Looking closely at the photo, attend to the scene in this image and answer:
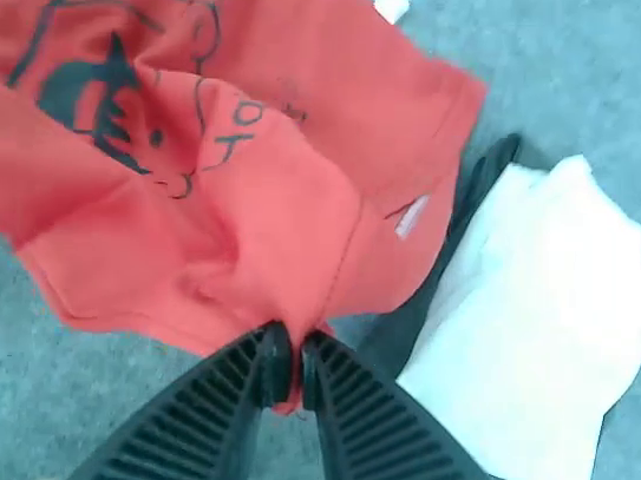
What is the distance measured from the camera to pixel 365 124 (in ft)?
0.903

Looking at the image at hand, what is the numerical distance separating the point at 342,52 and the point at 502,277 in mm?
141

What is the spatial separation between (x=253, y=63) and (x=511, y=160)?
0.496 ft

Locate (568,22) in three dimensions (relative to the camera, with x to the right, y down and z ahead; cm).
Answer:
(15.5, -13.6, 33.5)

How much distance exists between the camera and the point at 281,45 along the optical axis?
0.887 ft

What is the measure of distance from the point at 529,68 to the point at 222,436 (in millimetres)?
310

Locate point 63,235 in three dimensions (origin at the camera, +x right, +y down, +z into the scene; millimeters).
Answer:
(-78, -1, 163)

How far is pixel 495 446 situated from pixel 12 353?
0.794 feet

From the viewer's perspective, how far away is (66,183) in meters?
0.161

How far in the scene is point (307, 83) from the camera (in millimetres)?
272

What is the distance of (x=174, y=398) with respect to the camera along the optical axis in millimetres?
101

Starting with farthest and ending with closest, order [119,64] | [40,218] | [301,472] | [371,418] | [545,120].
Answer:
1. [545,120]
2. [301,472]
3. [119,64]
4. [40,218]
5. [371,418]

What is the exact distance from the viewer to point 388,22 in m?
0.293

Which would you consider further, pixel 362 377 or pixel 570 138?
pixel 570 138

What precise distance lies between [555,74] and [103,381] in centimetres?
31.5

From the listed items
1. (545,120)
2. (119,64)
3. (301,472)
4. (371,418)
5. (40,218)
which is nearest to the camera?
(371,418)

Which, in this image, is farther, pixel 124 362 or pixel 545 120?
pixel 545 120

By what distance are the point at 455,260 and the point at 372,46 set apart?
121mm

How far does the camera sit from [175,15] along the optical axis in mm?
258

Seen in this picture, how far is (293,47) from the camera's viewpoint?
0.890ft

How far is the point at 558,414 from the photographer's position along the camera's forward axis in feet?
0.890

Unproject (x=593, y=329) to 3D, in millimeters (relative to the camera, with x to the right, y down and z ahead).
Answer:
(144, 47, 278)

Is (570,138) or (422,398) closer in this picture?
(422,398)
